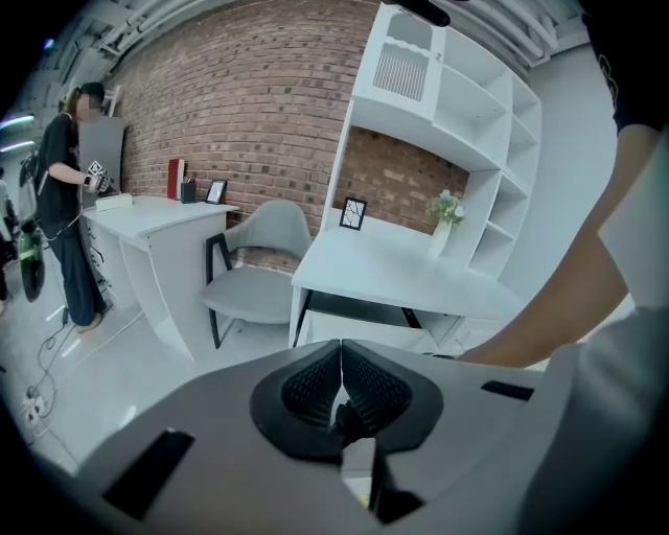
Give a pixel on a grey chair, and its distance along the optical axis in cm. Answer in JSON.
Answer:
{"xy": [261, 281], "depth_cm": 74.3}

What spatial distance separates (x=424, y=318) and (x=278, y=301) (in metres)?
0.57

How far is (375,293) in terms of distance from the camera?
28.5cm

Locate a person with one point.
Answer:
(63,198)

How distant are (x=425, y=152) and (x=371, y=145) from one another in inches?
12.05

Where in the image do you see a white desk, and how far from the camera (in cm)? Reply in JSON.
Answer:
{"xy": [396, 271], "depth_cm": 41.4}

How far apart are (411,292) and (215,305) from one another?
2.246 ft

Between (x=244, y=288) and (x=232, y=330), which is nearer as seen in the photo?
(x=244, y=288)

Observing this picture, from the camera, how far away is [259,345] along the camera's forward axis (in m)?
0.86

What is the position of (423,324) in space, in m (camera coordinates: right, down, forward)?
(0.267, 0.183, 0.442)

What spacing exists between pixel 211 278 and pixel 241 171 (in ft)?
2.01

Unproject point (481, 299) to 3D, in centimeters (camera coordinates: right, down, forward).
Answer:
(44.3, 10.4, 38.6)

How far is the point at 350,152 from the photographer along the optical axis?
2.336ft

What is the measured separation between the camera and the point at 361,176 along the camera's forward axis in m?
0.77

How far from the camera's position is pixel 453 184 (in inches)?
29.66

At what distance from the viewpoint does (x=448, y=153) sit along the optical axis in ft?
1.86

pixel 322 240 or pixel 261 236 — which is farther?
pixel 261 236

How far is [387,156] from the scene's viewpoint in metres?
0.71

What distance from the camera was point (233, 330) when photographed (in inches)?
34.73

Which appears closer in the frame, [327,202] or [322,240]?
[322,240]
